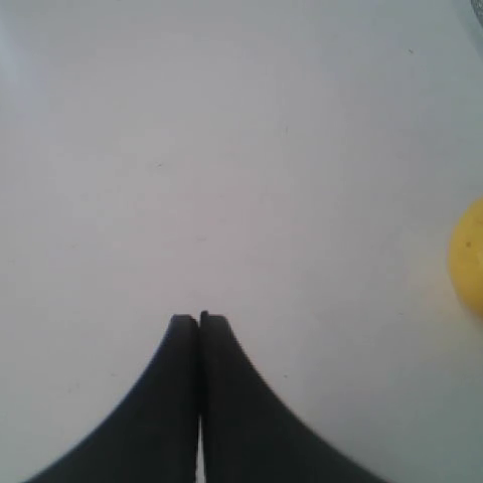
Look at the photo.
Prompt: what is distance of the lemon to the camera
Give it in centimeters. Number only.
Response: 20

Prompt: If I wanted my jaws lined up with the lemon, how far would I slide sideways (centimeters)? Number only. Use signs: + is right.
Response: 11

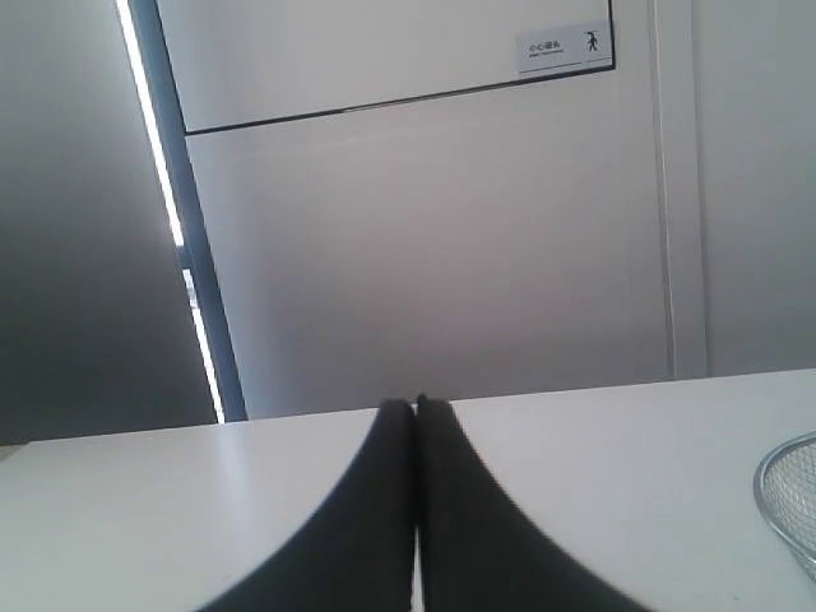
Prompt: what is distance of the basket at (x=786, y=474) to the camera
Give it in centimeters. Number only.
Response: 42

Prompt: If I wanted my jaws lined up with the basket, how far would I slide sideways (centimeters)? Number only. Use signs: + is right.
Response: 25

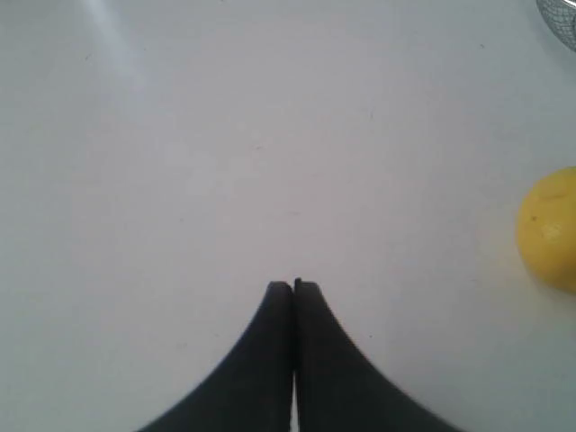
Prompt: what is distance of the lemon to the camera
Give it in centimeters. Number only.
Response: 20

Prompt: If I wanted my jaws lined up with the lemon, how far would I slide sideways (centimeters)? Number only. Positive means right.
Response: 11

